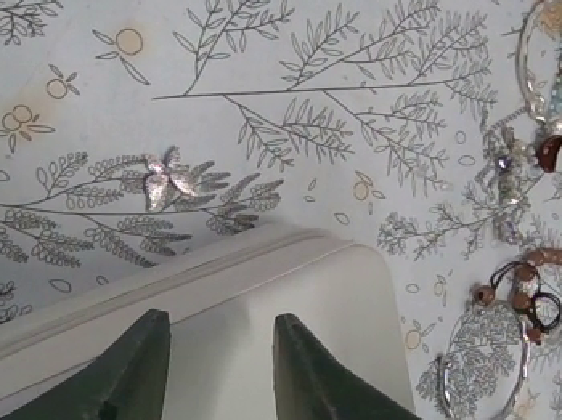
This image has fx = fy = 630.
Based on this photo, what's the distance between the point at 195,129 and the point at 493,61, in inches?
6.2 inches
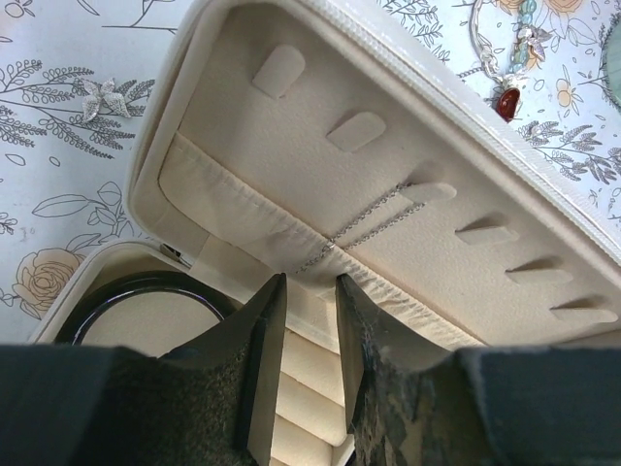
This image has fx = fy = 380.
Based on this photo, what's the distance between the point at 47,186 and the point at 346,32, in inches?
5.4 inches
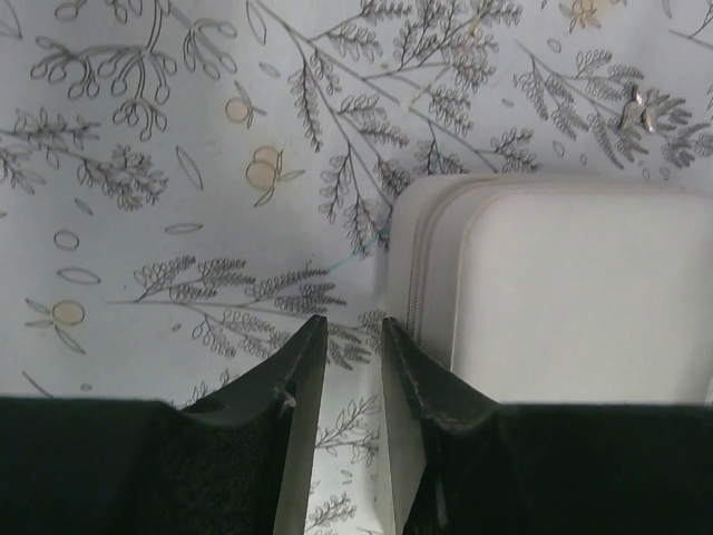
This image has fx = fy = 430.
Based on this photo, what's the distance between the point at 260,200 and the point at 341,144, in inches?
1.3 inches
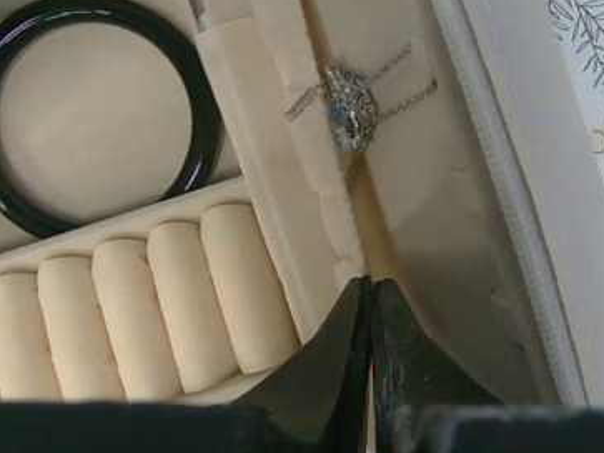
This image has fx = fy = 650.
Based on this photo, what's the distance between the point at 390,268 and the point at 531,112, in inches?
2.8 inches
